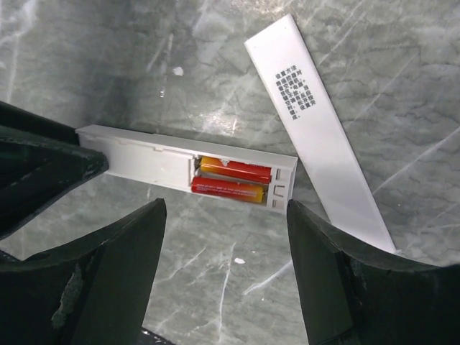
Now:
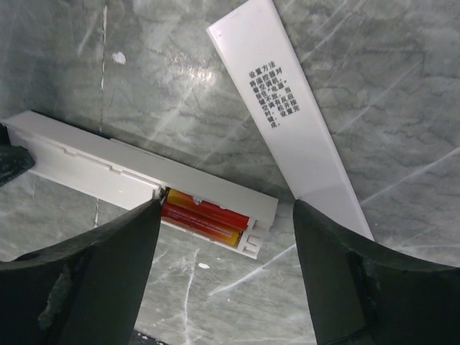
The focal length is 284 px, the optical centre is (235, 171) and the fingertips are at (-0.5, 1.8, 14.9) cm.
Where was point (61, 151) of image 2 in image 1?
[116, 143]
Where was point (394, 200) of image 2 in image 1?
[412, 179]
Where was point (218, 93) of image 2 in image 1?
[255, 93]
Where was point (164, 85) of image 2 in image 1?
[212, 90]
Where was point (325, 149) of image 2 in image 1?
[337, 137]
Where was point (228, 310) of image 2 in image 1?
[262, 312]
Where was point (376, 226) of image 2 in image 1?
[399, 206]
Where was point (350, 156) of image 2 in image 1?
[368, 139]
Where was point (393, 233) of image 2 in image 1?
[416, 213]
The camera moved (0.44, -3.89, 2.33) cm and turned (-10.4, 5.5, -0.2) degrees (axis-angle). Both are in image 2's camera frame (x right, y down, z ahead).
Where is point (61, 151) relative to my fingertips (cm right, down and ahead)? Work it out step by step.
Same point in image 1: (116, 143)
Lens distortion: small
Without the rotation = (116, 143) rotated by (10.4, -5.5, 0.2) degrees = (77, 86)
Shift in y = 86 - 151 = -65 px
Pixels from centre = 86 - 171 = -85 px
Depth = (focal length · move down - pixels from centre · move ahead) / shift = (284 · (-3.89) - (-85) · 2.33) / (-65) = (-1104.76 - (-198.05)) / (-65) = -906.71 / (-65) = 13.9 cm
Right of the camera = (x - centre x) · depth / focal length = (61 - 235) · 13.9 / 284 = -8.5 cm
Down from the camera = (y - centre y) · depth / focal length = (151 - 171) · 13.9 / 284 = -1.0 cm
From the fingertips = (right, down, depth) - fingertips = (-8.5, -1.0, 13.9) - (-0.5, 1.8, 14.9) = (-8.0, -2.8, -1.0) cm
Would the fingertips close on that exact spot? no
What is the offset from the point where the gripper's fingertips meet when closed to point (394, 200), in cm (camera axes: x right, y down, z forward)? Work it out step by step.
Same point in image 1: (412, 179)
Lens distortion: small
Without the rotation = (412, 179) rotated by (10.4, -5.5, 0.2) degrees = (378, 129)
Shift in y = 129 - 200 = -71 px
Pixels from centre = 129 - 171 = -42 px
Depth = (focal length · move down - pixels from centre · move ahead) / shift = (284 · (-3.89) - (-42) · 2.33) / (-71) = (-1104.76 - (-97.86)) / (-71) = -1006.9 / (-71) = 14.2 cm
Right of the camera = (x - centre x) · depth / focal length = (394 - 235) · 14.2 / 284 = 7.9 cm
Down from the camera = (y - centre y) · depth / focal length = (200 - 171) · 14.2 / 284 = 1.4 cm
From the fingertips = (right, down, depth) - fingertips = (7.9, 1.4, 14.2) - (-0.5, 1.8, 14.9) = (8.4, -0.4, -0.7) cm
Would the fingertips close on that exact spot? no
